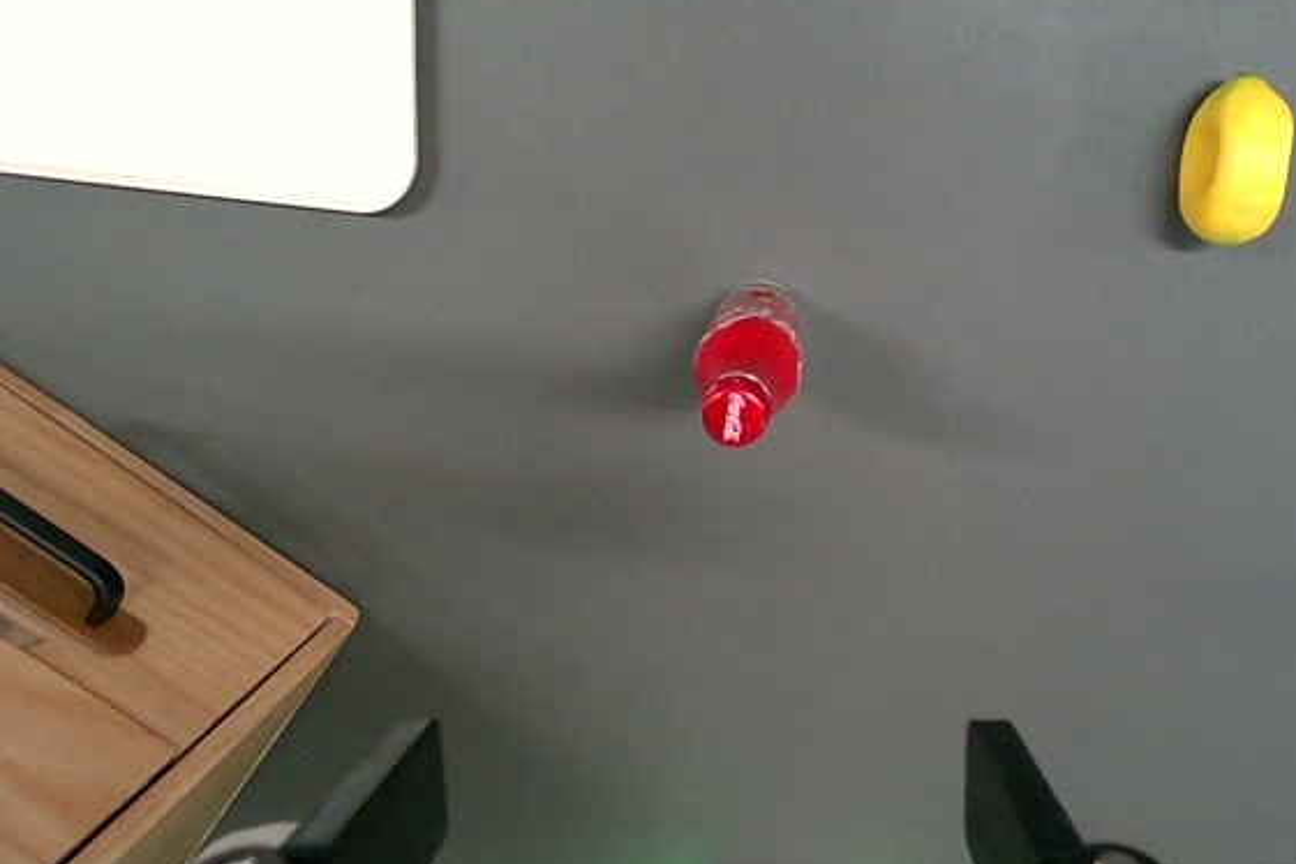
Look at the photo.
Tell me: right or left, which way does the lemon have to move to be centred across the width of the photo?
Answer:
left
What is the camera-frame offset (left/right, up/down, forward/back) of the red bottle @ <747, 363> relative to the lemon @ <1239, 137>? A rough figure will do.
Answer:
left: 10 inches, down: 5 inches, back: 2 inches
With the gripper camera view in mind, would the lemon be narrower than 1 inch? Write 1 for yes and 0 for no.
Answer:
0
